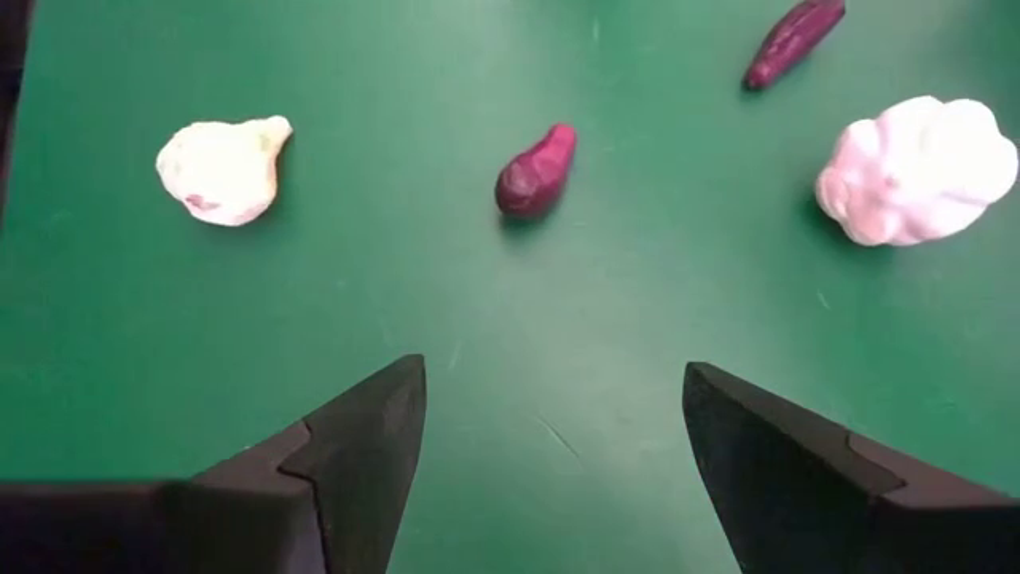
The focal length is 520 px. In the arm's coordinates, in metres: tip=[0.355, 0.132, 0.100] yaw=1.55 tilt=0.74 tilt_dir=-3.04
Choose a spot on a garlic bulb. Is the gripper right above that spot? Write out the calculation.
Garlic bulb: pixel (223, 168)
Spot straight below the gripper: (567, 431)
Offset right in the image: about -0.137 m
Offset up in the image: about 0.100 m
Image right, in the arm's axes = (cos(yaw), sin(yaw)) = (cos(1.55), sin(1.55)) = (0.021, 1.000)
Image up, in the arm's axes = (-sin(yaw), cos(yaw)) = (-1.000, 0.021)
Move = offset right * image right + offset up * image up = -0.137 * (0.021, 1.000) + 0.100 * (-1.000, 0.021) = (-0.103, -0.135) m
Target = tip + move = (0.355, 0.132) + (-0.103, -0.135) = (0.252, -0.003) m
Length of the move = sqrt((-0.103)^2 + (-0.135)^2) = 0.170 m
Lined up (within 0.02 m)? 0.170 >= 0.02, so no
